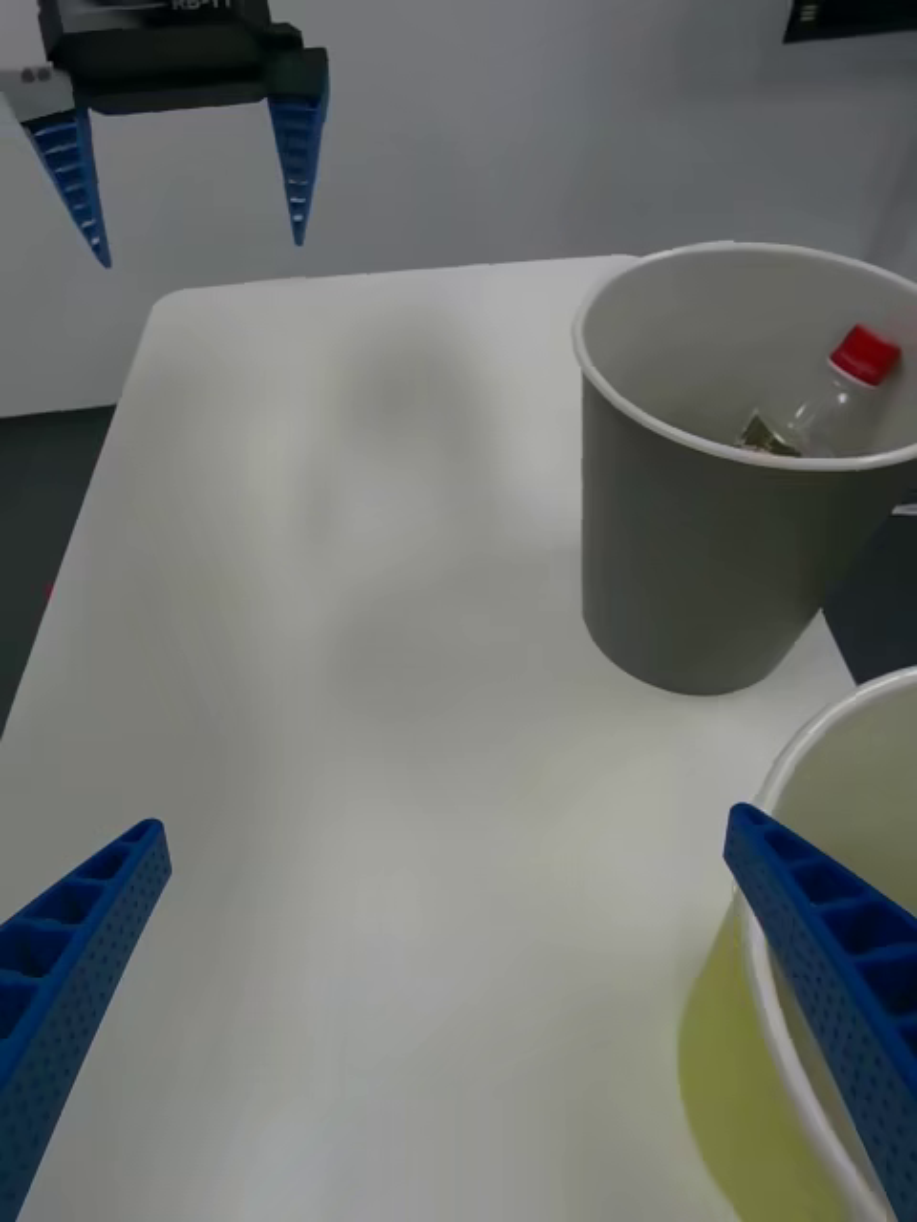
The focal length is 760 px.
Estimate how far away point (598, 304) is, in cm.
42.9
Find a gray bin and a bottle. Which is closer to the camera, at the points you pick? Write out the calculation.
Gray bin: at (688, 558), depth ≈ 40.9 cm
Bottle: at (841, 409), depth ≈ 47.7 cm
Depths: 40.9 < 47.7
Closer to the camera: gray bin
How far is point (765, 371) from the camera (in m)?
0.504
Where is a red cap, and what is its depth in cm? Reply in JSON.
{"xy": [860, 354], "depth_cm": 42.8}
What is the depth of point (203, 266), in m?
1.721
